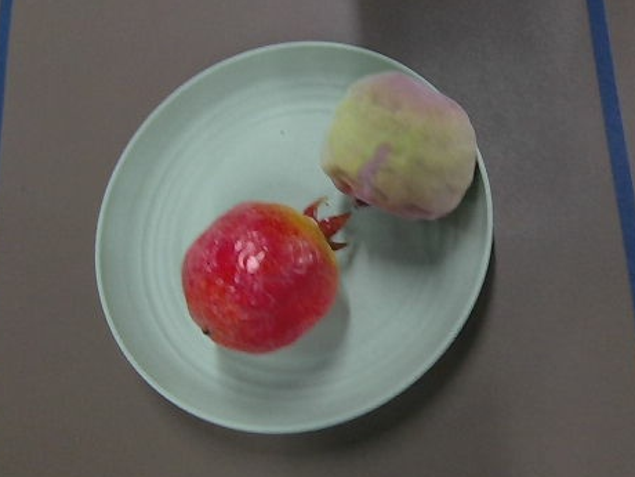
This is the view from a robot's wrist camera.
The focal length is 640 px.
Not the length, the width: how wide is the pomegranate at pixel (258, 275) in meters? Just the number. 0.079
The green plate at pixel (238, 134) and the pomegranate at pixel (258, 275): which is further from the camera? green plate
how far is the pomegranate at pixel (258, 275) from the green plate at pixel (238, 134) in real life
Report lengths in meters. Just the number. 0.129
